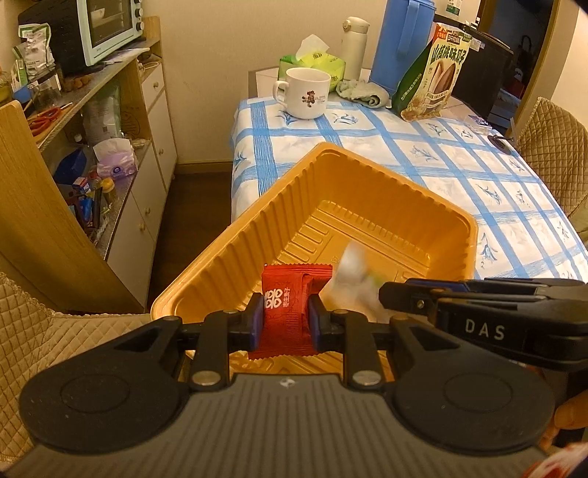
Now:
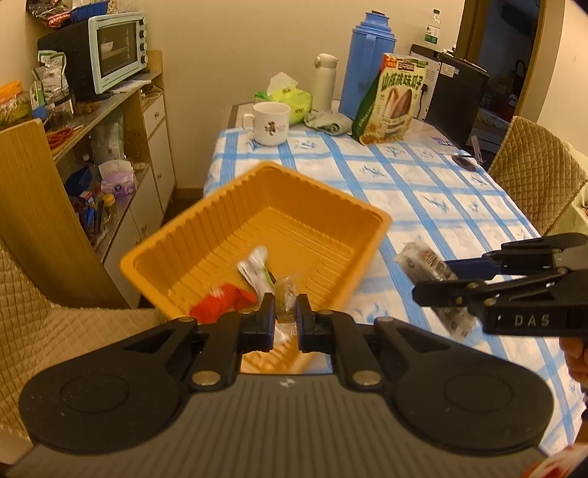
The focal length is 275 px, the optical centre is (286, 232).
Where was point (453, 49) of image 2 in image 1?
[476, 22]
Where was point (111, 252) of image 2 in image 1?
[114, 245]
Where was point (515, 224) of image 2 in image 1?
[554, 215]
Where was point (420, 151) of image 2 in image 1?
[460, 130]
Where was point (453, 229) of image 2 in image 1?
[509, 223]
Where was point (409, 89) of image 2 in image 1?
[453, 63]
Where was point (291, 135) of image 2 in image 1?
[327, 106]
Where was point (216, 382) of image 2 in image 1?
on the gripper
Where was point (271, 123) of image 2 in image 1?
[310, 93]
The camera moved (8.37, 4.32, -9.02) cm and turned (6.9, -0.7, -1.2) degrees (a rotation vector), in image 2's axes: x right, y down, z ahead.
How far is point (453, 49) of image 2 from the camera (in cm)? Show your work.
Same point in image 1: (476, 22)
Lens distortion: too large to triangulate
Depth by eye ≈ 89.1 cm
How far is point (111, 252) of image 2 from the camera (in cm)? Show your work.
Same point in image 1: (114, 245)
Lens distortion: too large to triangulate
Depth by eye ≈ 75.3 cm
